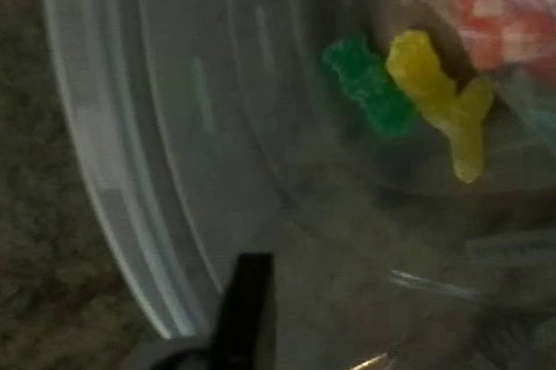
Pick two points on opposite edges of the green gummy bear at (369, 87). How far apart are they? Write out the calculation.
Physical span: about 3.1 cm
Opposite edges: (339, 40), (401, 136)
Span in the image = sqrt((401 - 339)^2 + (136 - 40)^2) = 114 px
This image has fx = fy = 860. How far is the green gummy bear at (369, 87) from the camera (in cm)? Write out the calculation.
Depth = focal length * physical span / span in the image = 860 * 3.1 / 114 = 23.4 cm
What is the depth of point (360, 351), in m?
0.264
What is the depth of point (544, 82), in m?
0.189
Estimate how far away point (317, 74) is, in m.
0.224
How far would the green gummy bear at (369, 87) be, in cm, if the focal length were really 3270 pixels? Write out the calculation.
Depth = focal length * physical span / span in the image = 3270 * 3.1 / 114 = 88.9 cm
